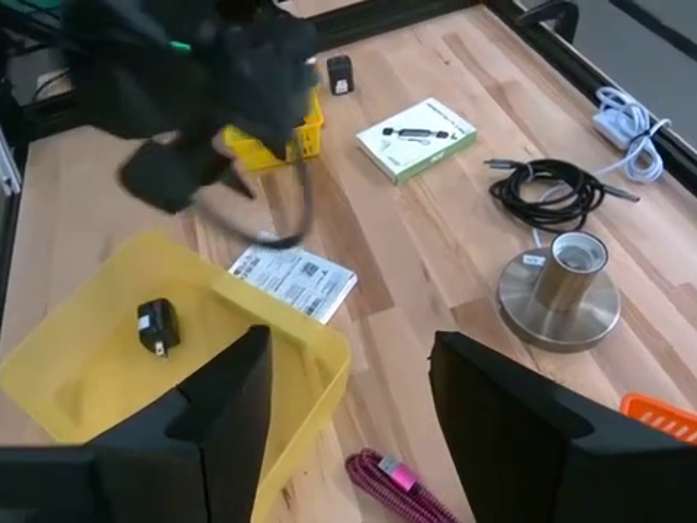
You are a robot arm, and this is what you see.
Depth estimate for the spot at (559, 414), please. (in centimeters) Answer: 6.6 cm.
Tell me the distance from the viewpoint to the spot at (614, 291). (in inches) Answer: 16.7 in.
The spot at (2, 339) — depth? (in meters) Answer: 0.475 m.
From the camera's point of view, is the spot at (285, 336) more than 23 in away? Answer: No.
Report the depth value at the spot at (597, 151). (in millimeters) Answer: 543 mm.
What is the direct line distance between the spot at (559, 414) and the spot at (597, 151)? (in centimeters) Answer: 55.5 cm.
